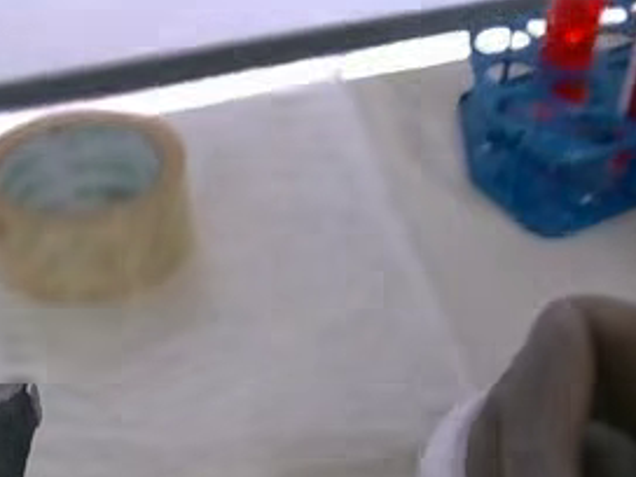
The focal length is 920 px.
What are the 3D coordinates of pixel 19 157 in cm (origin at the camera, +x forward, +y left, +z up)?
(43.4, 13.9, 3.8)

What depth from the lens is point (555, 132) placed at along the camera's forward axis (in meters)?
0.476

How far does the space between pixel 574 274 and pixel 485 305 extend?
0.051 metres

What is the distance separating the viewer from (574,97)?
1.640ft

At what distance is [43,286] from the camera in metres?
0.402

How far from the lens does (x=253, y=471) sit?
0.331m

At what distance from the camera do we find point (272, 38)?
0.805 metres

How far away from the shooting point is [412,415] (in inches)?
13.96

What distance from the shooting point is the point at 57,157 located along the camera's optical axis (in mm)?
433

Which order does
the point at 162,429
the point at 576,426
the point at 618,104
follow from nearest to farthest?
the point at 576,426 → the point at 162,429 → the point at 618,104

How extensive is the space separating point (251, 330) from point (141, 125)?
0.398 ft

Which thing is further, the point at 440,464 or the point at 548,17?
the point at 548,17

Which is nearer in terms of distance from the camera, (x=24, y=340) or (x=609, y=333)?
(x=609, y=333)

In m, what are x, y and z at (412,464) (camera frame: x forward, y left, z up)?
(0.336, -0.035, -0.083)

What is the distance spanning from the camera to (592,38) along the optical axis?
20.14 inches

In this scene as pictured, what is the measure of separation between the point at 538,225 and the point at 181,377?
192 millimetres

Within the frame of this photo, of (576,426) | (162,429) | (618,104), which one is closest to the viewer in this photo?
(576,426)

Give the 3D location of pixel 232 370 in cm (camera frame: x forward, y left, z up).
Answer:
(37.2, 3.4, -5.3)

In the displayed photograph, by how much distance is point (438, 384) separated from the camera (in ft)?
1.206

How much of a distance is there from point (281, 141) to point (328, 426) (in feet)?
0.655

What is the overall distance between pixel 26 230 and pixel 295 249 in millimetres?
122

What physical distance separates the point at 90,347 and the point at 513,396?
19.0cm

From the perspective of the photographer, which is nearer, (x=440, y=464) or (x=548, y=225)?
(x=440, y=464)
